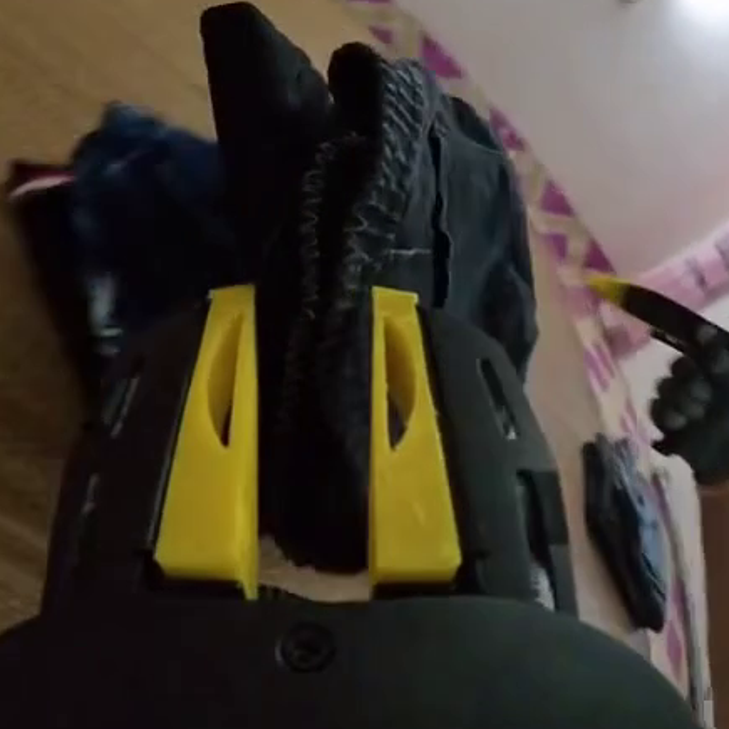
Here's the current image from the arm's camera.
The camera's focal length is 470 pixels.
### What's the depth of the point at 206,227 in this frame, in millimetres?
I'd say 314 mm.

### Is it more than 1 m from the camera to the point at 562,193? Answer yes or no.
yes

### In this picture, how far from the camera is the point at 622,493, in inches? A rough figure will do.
The camera is 37 in from the point at 622,493.

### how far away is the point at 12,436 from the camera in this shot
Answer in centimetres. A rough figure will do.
Around 25 cm.

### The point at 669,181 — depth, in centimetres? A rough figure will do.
Somewhere near 201 cm.

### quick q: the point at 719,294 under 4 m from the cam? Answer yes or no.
yes

